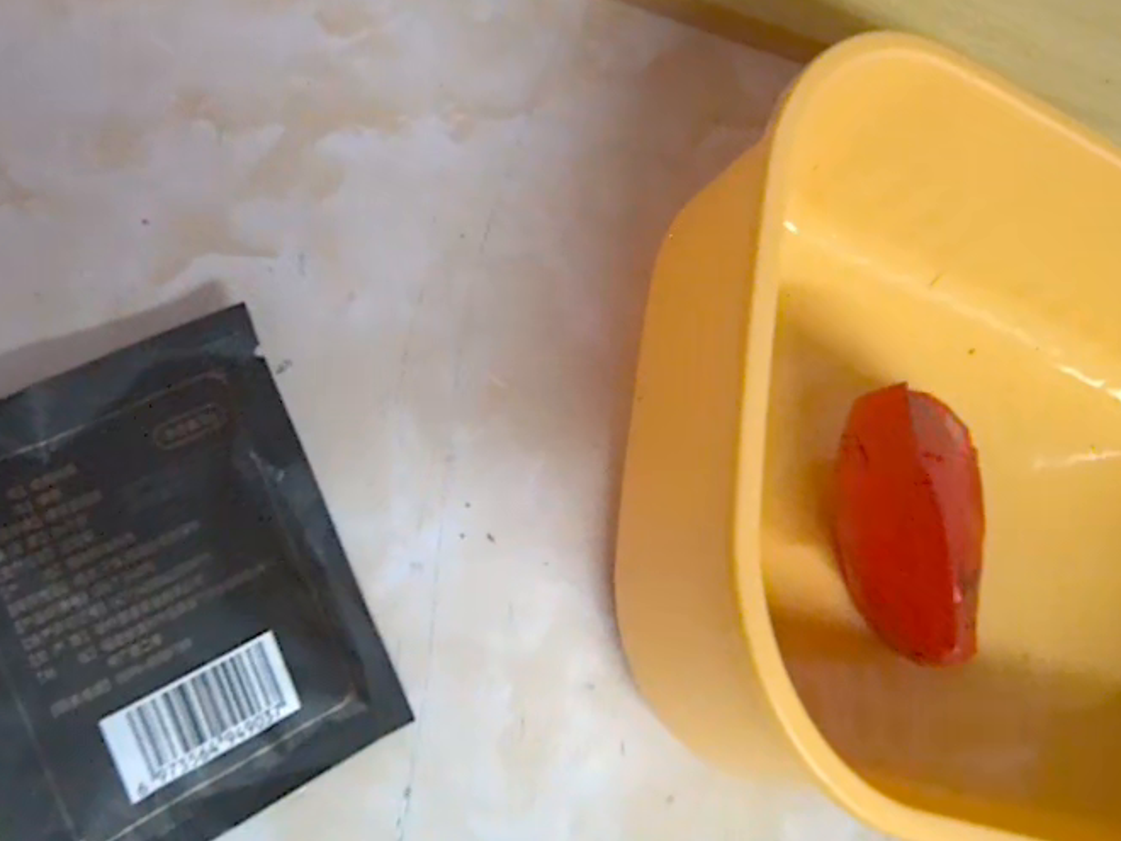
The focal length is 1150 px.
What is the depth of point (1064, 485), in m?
0.348
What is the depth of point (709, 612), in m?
0.216
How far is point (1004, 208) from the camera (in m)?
0.303
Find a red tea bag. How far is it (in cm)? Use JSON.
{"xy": [909, 478], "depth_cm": 25.1}
